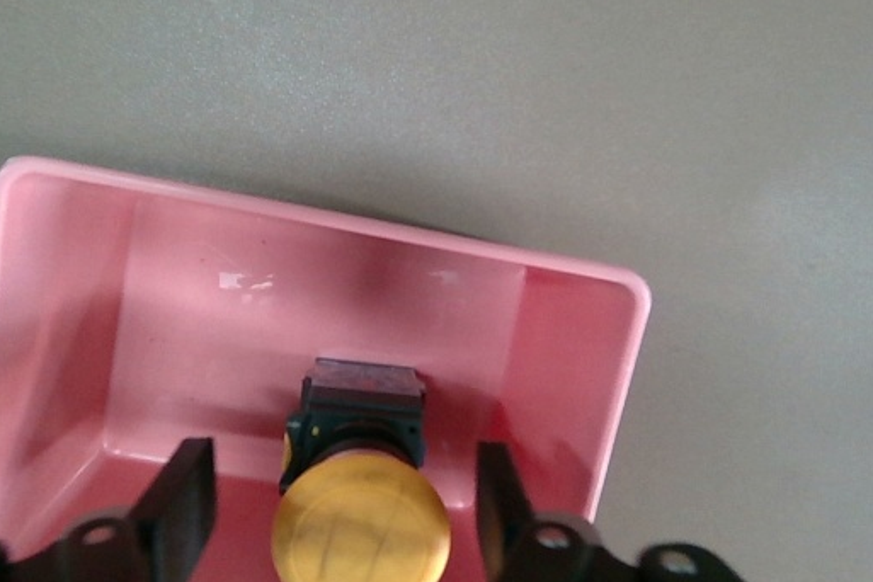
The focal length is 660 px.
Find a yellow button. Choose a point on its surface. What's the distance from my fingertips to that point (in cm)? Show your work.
Where the fingertips would meet: pixel (350, 473), depth: about 16.4 cm
Yellow button: pixel (361, 528), depth: about 13.6 cm
Ahead = object depth - fingertip depth = 13.6 - 16.4 = -2.8 cm
Right of the fingertips: about 0.4 cm
Down from the fingertips: about 0.1 cm
Straight-line distance = sqrt(ahead^2 + right^2 + down^2) = sqrt((-2.8)^2 + 0.4^2 + 0.1^2) = 2.8 cm
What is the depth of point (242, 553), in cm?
18.6
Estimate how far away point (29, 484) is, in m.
0.166
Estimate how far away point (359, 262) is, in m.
0.209
